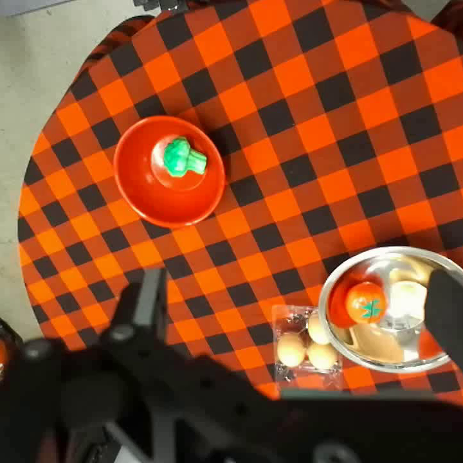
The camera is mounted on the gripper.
If this photo were printed on thin paper and held up to a light, would the green toy broccoli look to the left or right of the red tomato seen at (363, 298) when seen from the back? Answer: right
Would a robot that believes the red tomato seen at (363, 298) is further right than the green toy broccoli in this view be mistaken? Answer: no
